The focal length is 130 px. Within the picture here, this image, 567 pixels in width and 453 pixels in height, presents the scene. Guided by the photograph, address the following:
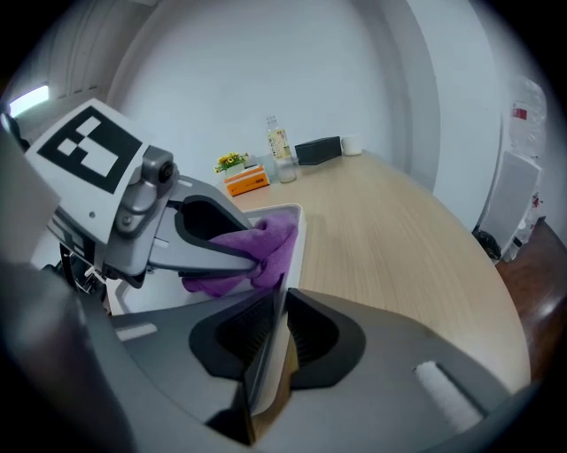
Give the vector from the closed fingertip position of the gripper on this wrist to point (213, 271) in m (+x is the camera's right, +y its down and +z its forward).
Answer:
(-0.052, -0.014, -0.005)

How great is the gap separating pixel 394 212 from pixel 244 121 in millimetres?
931

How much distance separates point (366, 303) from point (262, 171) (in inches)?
18.22

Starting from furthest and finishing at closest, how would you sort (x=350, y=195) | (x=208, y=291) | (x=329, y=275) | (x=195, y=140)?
(x=195, y=140) > (x=350, y=195) > (x=329, y=275) > (x=208, y=291)

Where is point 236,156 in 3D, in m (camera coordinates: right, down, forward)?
(-0.300, -0.434, 0.767)

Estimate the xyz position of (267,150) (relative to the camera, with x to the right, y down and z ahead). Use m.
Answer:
(-0.100, -0.480, 0.803)

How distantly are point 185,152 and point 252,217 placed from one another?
1.144m

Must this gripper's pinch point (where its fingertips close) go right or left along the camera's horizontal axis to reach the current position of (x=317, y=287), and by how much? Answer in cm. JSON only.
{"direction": "right", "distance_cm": 4.4}

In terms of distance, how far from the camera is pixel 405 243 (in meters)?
0.137

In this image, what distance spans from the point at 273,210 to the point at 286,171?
9.53 inches

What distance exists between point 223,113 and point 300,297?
1.067m

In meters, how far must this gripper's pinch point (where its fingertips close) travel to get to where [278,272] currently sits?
0.015

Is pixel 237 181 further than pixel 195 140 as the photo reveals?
No

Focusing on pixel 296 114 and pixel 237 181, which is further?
pixel 296 114

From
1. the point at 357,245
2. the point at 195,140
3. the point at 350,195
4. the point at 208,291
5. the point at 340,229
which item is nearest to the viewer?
the point at 208,291

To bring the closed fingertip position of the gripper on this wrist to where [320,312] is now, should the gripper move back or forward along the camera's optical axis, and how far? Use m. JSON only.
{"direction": "back", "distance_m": 0.040}

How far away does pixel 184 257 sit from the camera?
0.088 meters

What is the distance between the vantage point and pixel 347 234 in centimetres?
18.4

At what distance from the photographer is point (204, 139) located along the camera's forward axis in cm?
80.9

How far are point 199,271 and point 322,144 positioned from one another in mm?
655

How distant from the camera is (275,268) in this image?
11.8 cm

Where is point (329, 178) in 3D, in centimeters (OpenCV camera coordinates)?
(14.0, -14.2, 38.7)

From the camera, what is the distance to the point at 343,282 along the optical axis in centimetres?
13.0

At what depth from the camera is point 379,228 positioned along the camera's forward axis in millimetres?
172

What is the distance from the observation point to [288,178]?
0.441m

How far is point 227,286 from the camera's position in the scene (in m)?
0.123

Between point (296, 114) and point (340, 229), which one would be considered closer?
point (340, 229)
